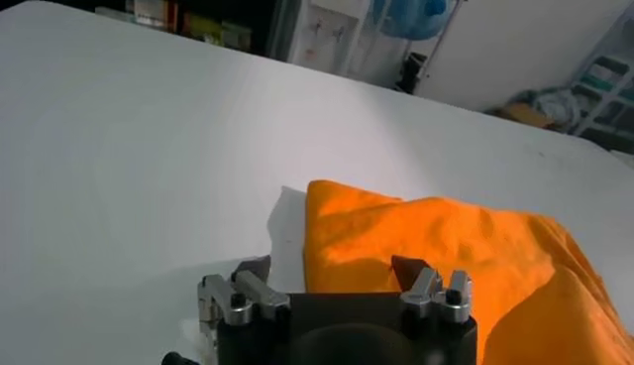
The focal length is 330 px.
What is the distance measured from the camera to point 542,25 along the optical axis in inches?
79.86

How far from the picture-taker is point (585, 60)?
2.267 meters

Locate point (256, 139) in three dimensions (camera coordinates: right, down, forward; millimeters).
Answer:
(-69, -50, 351)

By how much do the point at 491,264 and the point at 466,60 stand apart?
2149mm

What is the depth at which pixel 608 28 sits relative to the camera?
2.158m

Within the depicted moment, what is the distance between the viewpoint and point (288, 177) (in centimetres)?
31.7

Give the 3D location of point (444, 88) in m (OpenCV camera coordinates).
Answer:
(0.839, -0.651, 2.187)

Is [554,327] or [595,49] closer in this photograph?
[554,327]

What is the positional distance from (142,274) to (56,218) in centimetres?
6.9

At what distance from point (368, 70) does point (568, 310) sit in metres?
1.898

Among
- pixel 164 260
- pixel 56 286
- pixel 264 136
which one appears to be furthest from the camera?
pixel 264 136

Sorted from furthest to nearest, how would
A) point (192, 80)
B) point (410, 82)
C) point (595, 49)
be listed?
1. point (595, 49)
2. point (410, 82)
3. point (192, 80)

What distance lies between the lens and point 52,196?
8.52 inches

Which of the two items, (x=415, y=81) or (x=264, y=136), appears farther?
(x=415, y=81)

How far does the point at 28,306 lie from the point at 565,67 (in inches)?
116.66

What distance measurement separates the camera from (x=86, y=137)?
27.2 cm

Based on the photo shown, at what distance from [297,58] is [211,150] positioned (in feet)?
4.271

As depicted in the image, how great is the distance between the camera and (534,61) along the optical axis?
2.188 metres

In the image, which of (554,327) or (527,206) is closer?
(554,327)

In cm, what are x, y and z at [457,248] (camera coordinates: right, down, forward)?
(12.3, 5.6, 29.1)

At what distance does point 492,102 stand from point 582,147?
1761 mm

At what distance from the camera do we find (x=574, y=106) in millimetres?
2300

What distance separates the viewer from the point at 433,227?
0.294 metres
